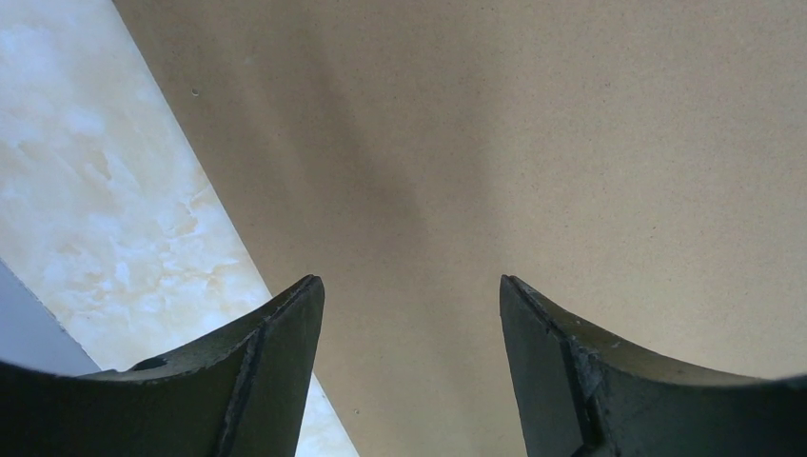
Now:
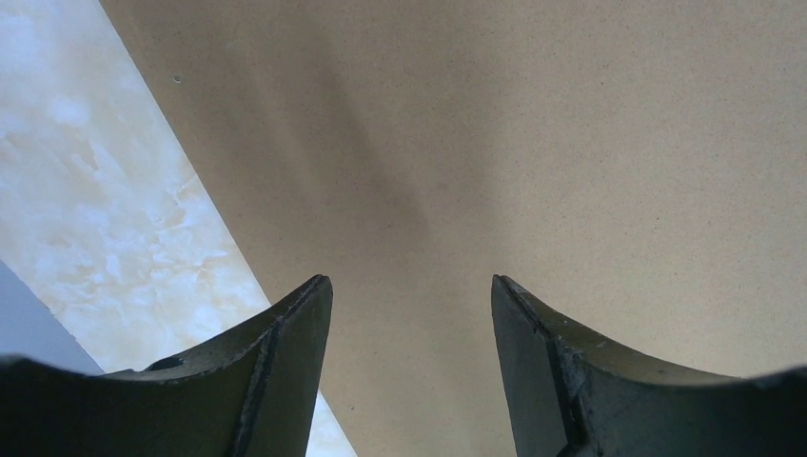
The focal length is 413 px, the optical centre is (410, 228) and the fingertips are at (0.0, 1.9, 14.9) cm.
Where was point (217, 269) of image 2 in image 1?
[227, 277]
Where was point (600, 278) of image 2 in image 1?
[598, 284]
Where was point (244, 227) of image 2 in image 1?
[256, 235]
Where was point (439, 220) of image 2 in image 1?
[446, 229]
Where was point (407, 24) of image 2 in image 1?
[421, 42]
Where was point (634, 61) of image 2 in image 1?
[633, 80]
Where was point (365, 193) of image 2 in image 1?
[376, 203]
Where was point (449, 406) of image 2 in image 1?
[452, 408]
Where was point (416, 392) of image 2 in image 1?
[420, 396]
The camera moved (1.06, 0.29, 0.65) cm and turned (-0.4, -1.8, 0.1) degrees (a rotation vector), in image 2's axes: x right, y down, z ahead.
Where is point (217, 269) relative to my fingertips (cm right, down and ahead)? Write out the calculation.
In image 1: (227, 277)
Lens distortion: small
Without the rotation = (227, 277) rotated by (0.4, 1.8, -0.1) degrees = (243, 274)
Shift in x = 243 − 217 = 26 px
Pixels from centre = 243 − 410 = -167 px
Depth = (focal length × move right − pixels from centre × move ahead) / shift = (413 × 1.06 − (-167) × 0.65) / 26 = (437.78 − (-108.55)) / 26 = 546.33 / 26 = 21.0 cm
Right of the camera = (x − centre x) × depth / focal length = (217 − 410) × 21.0 / 413 = -9.8 cm
Down from the camera = (y − centre y) × depth / focal length = (269 − 228) × 21.0 / 413 = 2.1 cm
From the fingertips = (right, down, depth) − fingertips = (-9.8, 2.1, 21.0) − (0.0, 1.9, 14.9) = (-9.8, 0.2, 6.1) cm
Between the fingers? no
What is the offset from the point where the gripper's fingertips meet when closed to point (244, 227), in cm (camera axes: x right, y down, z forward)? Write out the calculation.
In image 1: (256, 235)
Lens distortion: small
Without the rotation = (256, 235) rotated by (0.4, 1.8, -0.1) degrees = (271, 232)
Shift in x = 271 − 244 = 27 px
Pixels from centre = 271 − 410 = -139 px
Depth = (focal length × move right − pixels from centre × move ahead) / shift = (413 × 1.06 − (-139) × 0.65) / 27 = (437.78 − (-90.35)) / 27 = 528.13 / 27 = 19.6 cm
Right of the camera = (x − centre x) × depth / focal length = (244 − 410) × 19.6 / 413 = -7.9 cm
Down from the camera = (y − centre y) × depth / focal length = (227 − 228) × 19.6 / 413 = 0.0 cm
From the fingertips = (right, down, depth) − fingertips = (-7.9, 0.0, 19.6) − (0.0, 1.9, 14.9) = (-7.9, -1.9, 4.7) cm
Between the fingers? no
